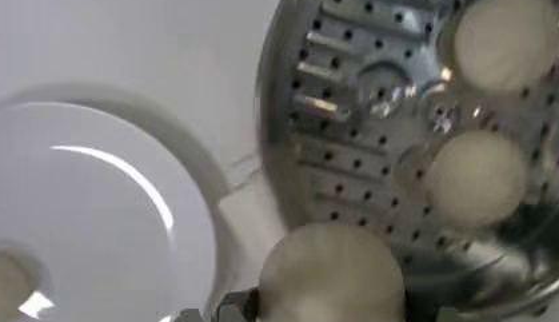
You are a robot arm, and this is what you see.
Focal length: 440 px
Tell me how far into the scene the spot at (218, 87) sits, measured from the camera. Roughly is fine. Write numbers in words.
=> Nineteen inches
The spot at (51, 311) — depth? Roughly is fine. Write numbers in words.
=> Twenty inches
Looking at this photo, what's the depth of the spot at (403, 265)? Roughly is fine. Write numbers in words.
=> Fifteen inches
Find the depth of the spot at (250, 275). Roughly is fine. Write numbers in words.
=> Twenty inches
